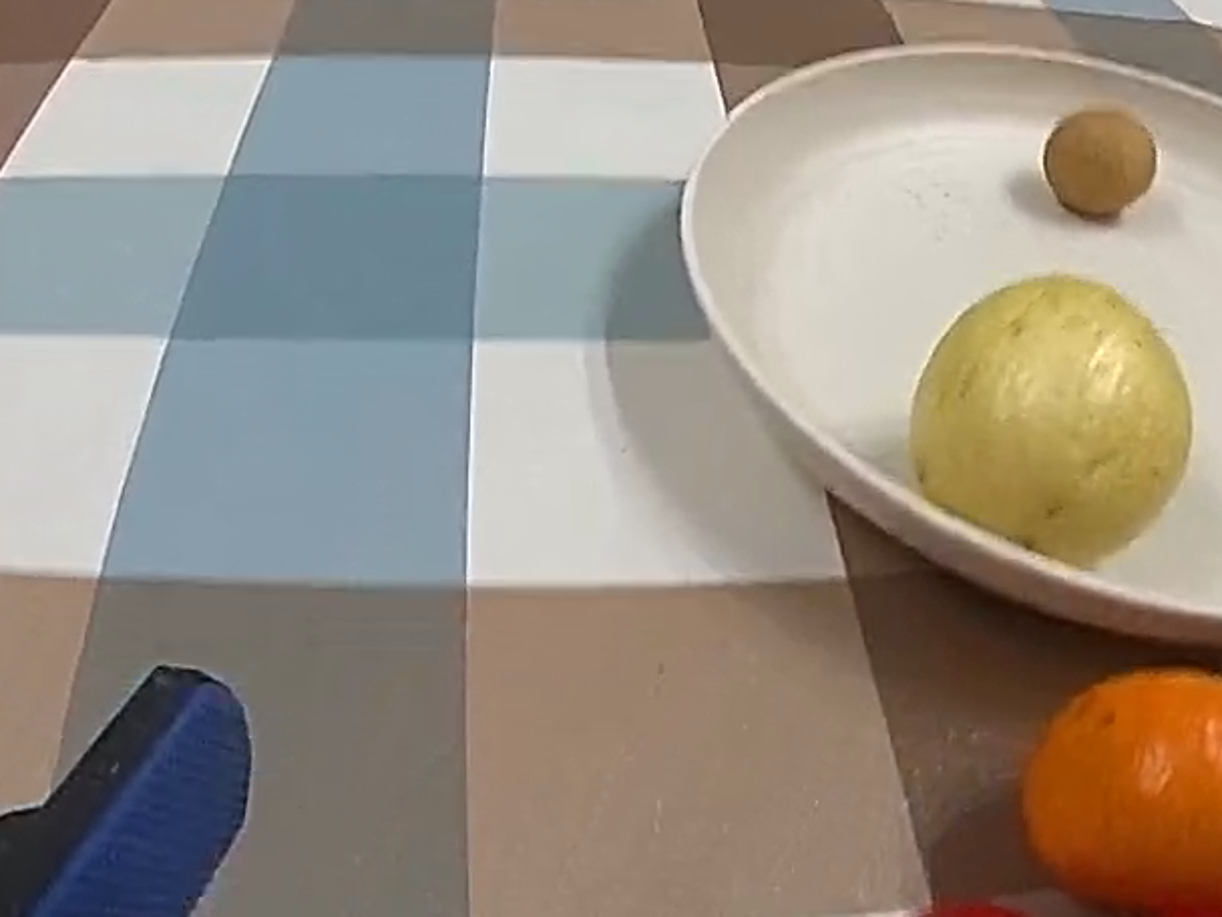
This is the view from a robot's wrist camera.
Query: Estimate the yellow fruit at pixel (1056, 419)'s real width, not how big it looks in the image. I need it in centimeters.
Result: 4.7 cm
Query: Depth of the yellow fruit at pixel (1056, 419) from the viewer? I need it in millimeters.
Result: 191 mm
